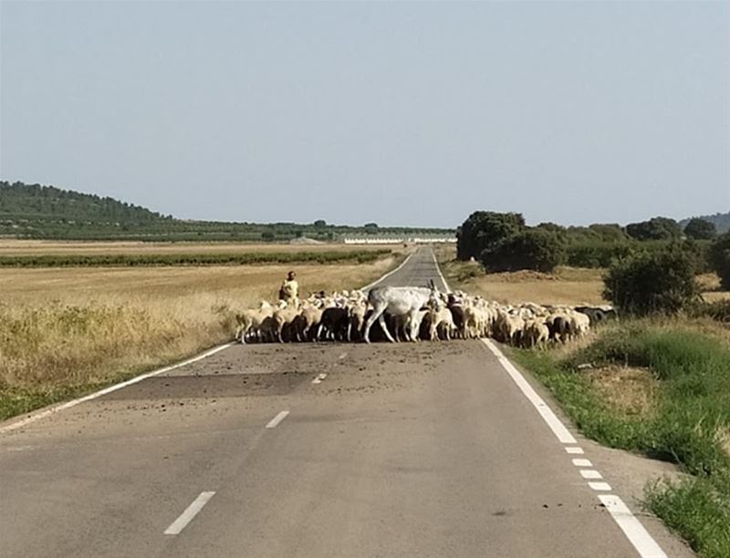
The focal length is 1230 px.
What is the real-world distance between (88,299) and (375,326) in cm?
1205

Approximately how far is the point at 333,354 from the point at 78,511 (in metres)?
16.8

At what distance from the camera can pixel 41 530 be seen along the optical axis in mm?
9469

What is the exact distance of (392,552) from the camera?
8.63m

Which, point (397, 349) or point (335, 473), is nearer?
point (335, 473)

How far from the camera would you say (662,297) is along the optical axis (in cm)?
4288

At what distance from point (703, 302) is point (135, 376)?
28.2 meters

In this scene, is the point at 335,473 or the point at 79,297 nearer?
the point at 335,473

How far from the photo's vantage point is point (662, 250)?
45031mm

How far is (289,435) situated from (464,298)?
67.0 feet

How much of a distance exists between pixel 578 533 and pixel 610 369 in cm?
1378

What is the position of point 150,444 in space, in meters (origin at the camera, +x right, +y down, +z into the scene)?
(-2.46, 1.89, 14.09)

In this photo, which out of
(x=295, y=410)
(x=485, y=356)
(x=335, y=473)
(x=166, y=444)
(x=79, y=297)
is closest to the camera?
(x=335, y=473)

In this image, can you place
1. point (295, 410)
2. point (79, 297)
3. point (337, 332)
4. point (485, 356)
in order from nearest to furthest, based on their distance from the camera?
point (295, 410) → point (485, 356) → point (337, 332) → point (79, 297)

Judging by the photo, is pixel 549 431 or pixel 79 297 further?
pixel 79 297

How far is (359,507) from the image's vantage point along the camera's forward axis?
10.2 meters

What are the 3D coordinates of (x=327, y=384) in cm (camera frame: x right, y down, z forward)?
(-63, 174, 2036)

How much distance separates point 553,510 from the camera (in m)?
10.0

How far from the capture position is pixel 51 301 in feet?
122

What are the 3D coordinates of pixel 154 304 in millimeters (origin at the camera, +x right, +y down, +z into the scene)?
(-6301, 752, 36938)

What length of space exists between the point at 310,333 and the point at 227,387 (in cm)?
1086

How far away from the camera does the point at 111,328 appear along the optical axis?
28.3 metres

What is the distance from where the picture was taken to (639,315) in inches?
1588
